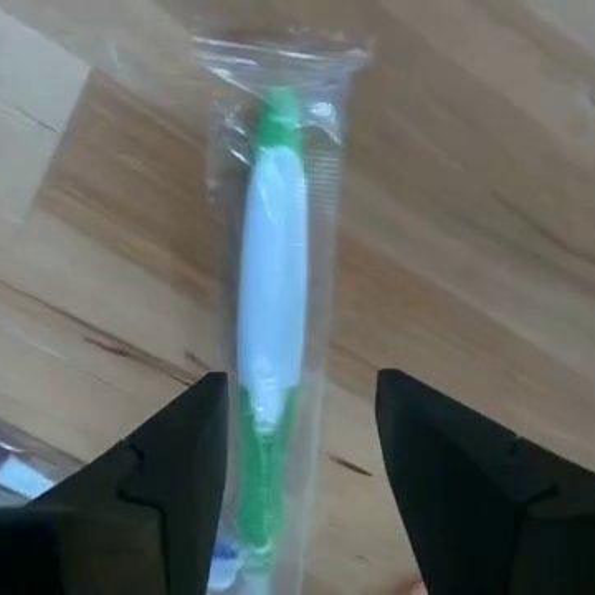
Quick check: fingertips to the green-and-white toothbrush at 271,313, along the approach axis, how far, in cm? 0.7
